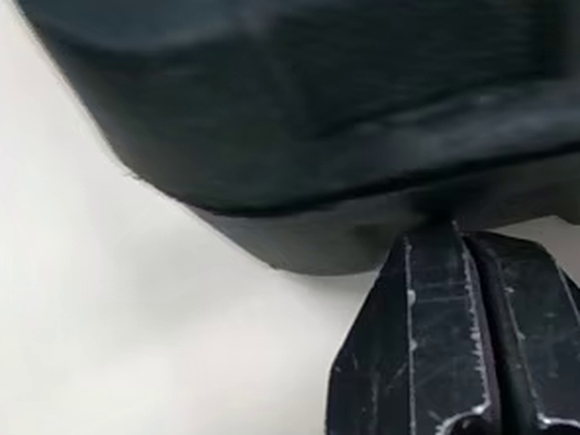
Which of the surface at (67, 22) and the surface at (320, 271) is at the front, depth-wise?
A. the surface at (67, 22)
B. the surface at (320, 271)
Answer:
A.
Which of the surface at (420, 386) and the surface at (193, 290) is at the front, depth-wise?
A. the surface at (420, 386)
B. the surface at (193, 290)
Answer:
A.
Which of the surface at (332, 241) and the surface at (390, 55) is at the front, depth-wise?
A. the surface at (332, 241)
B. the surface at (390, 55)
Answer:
B.
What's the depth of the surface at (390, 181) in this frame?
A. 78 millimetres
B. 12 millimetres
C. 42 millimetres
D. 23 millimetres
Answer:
A.
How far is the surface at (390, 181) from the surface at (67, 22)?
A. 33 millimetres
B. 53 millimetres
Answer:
A.
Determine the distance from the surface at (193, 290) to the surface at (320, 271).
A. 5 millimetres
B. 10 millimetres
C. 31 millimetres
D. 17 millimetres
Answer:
C.
